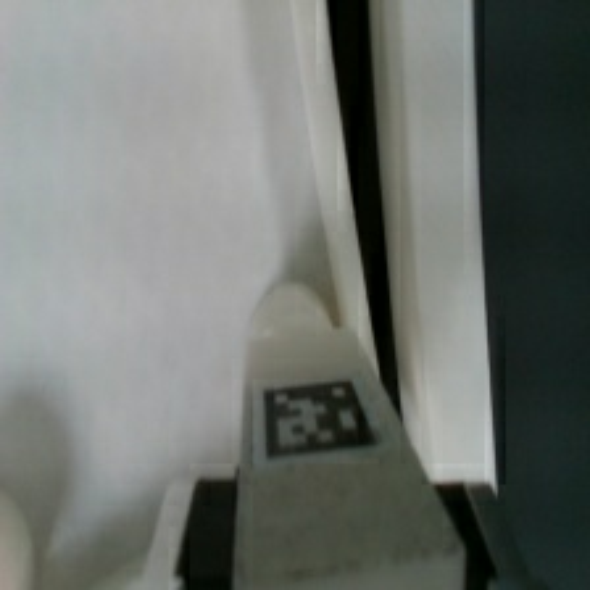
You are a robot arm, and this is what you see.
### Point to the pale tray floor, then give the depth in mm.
(133, 264), 138 millimeters

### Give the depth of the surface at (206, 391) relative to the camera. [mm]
146

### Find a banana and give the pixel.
not in view

